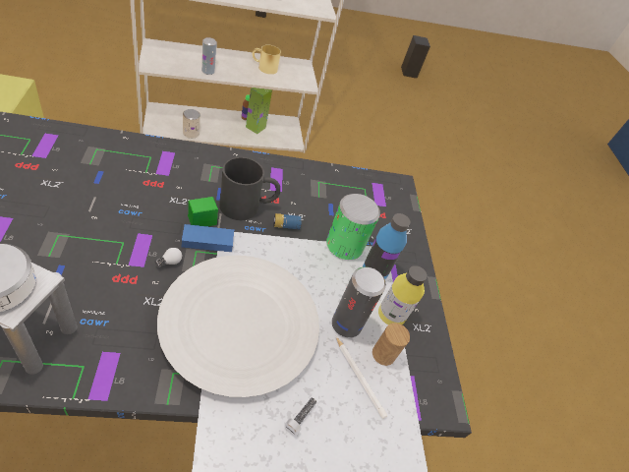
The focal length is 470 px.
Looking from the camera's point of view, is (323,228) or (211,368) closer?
(211,368)

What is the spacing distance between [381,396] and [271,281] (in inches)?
10.19

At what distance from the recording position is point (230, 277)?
801 mm

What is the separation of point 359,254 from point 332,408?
0.969ft

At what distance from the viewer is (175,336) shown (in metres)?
0.71

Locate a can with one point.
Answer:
(352, 226)

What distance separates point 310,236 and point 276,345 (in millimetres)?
249

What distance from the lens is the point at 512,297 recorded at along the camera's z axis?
192.9cm

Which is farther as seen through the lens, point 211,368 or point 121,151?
point 121,151

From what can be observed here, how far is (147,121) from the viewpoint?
213.4cm

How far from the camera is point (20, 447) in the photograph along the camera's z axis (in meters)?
1.22

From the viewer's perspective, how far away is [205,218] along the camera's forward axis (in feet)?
2.81

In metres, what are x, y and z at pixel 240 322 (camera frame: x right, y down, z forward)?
(-0.119, 0.138, 0.756)

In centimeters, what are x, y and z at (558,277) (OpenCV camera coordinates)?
(106.7, 18.2, 206.3)

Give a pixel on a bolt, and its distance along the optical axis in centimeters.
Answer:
[297, 421], 66.0 centimeters

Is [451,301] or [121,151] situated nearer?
[121,151]

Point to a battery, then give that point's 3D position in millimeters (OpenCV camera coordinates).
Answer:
[287,221], at (-51, -27, 898)

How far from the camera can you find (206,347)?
0.72m

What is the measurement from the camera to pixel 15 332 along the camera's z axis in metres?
0.56

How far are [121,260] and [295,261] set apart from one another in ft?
0.98
